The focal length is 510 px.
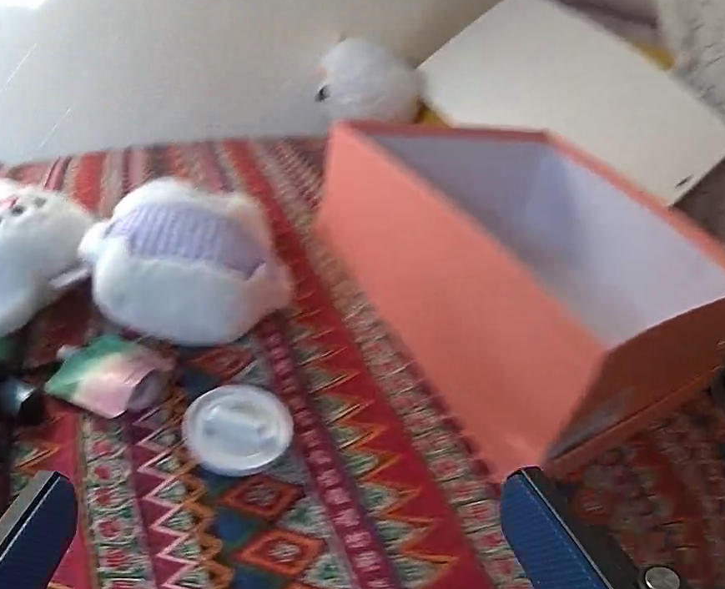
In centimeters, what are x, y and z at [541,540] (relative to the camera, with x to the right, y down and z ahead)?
(3.8, 4.9, 9.2)

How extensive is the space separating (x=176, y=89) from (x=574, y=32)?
68.9cm

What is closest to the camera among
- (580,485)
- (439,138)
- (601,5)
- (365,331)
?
(580,485)

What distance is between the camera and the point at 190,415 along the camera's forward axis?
0.308 meters

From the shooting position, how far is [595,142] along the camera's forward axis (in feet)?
2.172

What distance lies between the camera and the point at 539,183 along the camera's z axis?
0.655 meters

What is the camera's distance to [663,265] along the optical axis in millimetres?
509

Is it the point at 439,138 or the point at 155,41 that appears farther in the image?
the point at 155,41

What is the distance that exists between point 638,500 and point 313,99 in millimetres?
824

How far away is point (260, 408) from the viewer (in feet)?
1.072

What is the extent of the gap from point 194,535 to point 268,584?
0.174 ft

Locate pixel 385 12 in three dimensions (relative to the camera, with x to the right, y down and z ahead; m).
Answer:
(0.060, -0.529, 0.865)

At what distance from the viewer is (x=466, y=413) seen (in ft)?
1.197

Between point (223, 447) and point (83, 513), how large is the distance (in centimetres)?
9.8

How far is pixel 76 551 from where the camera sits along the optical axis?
234 mm

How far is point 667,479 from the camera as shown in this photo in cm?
36.3

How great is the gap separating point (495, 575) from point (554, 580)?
0.743ft

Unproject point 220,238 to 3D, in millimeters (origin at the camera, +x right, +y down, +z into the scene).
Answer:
(-107, -44, 378)

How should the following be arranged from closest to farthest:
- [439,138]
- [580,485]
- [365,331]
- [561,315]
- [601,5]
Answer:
1. [561,315]
2. [580,485]
3. [365,331]
4. [439,138]
5. [601,5]

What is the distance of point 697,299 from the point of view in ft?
1.545

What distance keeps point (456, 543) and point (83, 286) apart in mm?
392

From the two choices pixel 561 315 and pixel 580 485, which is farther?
pixel 580 485

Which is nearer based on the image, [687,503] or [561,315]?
[561,315]
